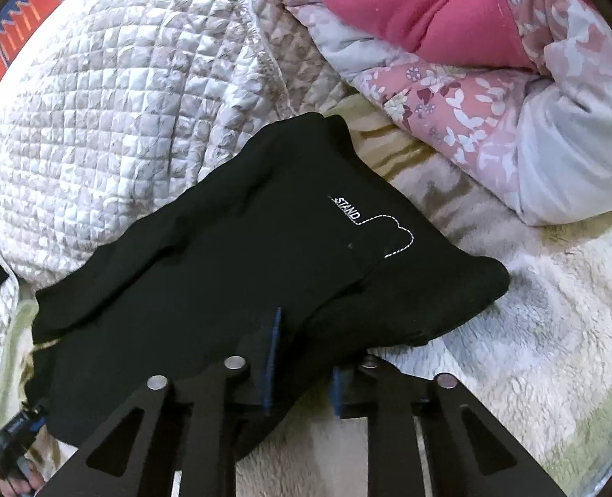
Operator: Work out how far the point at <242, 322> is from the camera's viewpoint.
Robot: 136 millimeters.
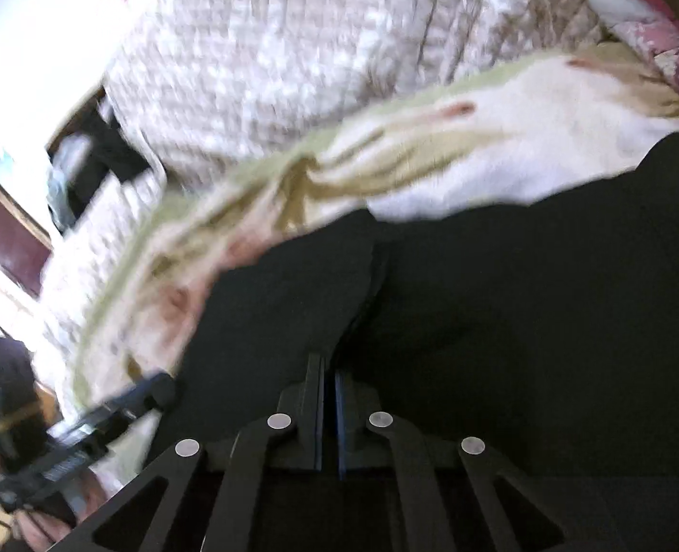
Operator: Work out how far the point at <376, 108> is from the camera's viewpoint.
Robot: 330 millimeters.
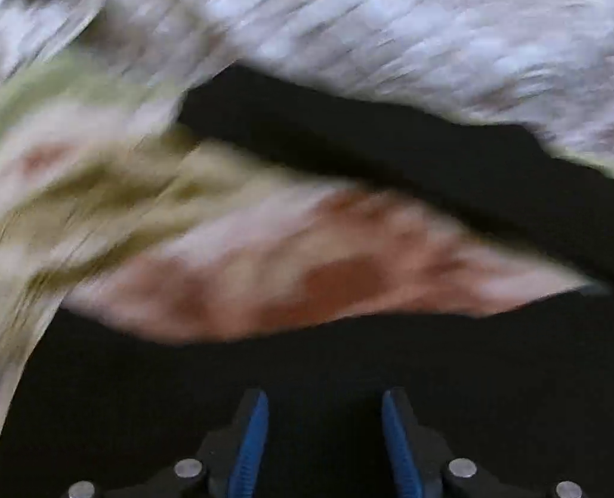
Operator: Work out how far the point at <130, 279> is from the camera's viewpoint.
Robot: 157 millimeters.
